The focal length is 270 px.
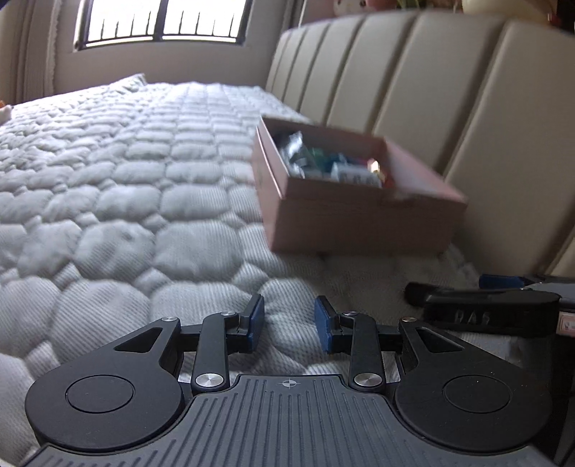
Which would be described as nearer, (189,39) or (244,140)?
(244,140)

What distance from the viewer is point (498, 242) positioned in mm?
237

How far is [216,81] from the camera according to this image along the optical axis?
181.7 cm

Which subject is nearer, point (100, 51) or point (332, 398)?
point (332, 398)

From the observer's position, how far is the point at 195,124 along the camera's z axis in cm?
49.1

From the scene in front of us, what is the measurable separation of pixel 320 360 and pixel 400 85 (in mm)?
444

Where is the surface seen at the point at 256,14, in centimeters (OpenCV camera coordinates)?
(-24.4, -174.0, 156.5)

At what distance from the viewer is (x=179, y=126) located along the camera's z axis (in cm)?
47.2

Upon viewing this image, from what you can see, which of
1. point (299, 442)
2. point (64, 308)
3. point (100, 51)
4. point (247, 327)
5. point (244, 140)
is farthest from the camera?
point (100, 51)

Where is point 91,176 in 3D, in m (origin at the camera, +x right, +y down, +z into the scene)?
(-0.247, -0.076, 0.266)

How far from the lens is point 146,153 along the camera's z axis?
0.338 meters

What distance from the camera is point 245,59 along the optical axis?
1781 millimetres

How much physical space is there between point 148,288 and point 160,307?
2.2 centimetres

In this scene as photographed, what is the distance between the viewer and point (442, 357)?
0.064m

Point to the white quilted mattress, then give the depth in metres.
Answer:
(108,186), 0.256 metres

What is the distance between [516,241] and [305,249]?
23.4 centimetres

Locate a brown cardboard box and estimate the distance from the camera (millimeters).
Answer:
[344, 219], 217 millimeters

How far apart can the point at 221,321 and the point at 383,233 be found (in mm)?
184

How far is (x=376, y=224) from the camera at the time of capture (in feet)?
0.744
